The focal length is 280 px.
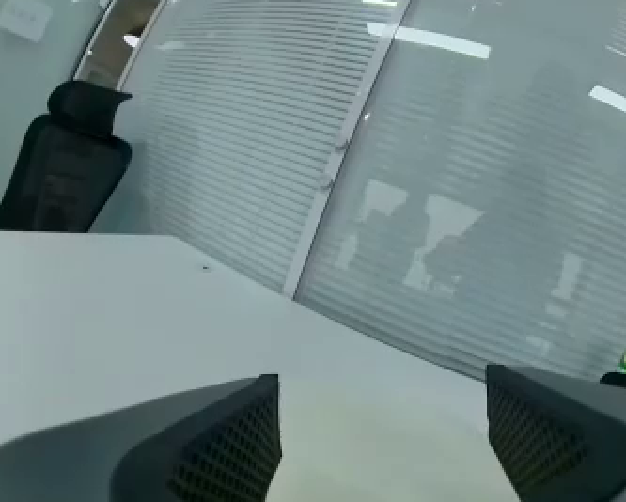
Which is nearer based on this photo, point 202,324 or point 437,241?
point 202,324

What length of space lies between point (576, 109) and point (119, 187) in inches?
55.14

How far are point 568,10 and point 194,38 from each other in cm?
115.3

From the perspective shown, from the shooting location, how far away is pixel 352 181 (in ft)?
2.013

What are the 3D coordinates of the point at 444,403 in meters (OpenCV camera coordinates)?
(0.204, 0.257, 0.405)

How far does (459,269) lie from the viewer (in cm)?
52.1

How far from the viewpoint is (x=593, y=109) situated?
0.370m

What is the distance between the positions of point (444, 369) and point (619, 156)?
23.18 inches

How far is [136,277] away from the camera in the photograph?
0.500 meters

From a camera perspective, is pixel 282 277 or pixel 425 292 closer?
pixel 425 292

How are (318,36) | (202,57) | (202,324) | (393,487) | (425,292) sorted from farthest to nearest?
(202,57) → (318,36) → (425,292) → (202,324) → (393,487)

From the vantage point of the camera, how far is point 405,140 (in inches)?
22.03

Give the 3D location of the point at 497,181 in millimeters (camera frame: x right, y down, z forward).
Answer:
(367, -139, 479)

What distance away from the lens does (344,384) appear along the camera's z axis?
41.0 centimetres

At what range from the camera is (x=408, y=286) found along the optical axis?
1.861 ft

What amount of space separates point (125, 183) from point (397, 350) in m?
1.052

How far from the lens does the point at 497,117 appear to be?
469 millimetres

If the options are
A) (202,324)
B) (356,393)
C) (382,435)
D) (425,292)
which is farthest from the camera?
(425,292)

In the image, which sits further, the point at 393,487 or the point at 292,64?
the point at 292,64

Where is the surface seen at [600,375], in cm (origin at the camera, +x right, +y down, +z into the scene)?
(59.0, 28.9, 38.8)

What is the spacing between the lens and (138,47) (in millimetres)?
972

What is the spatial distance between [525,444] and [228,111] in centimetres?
89.6

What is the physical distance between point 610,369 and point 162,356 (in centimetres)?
82.0
